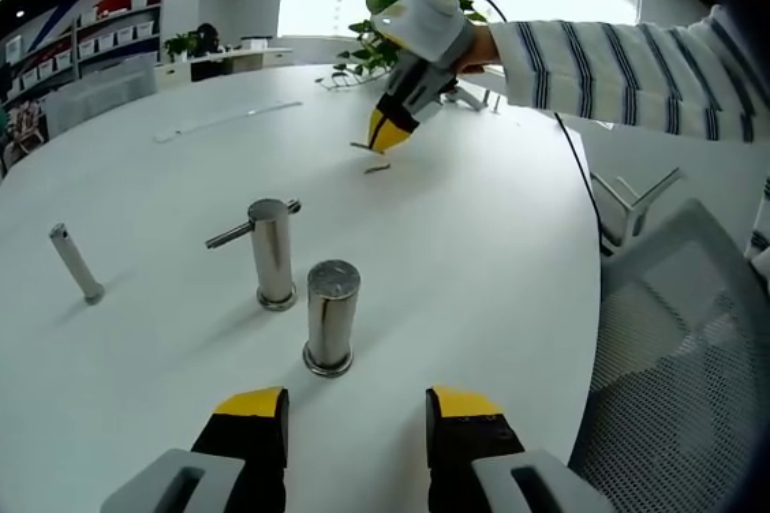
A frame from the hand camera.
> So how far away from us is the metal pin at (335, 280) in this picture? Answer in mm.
about 105 millimetres
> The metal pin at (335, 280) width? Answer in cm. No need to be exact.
about 2 centimetres
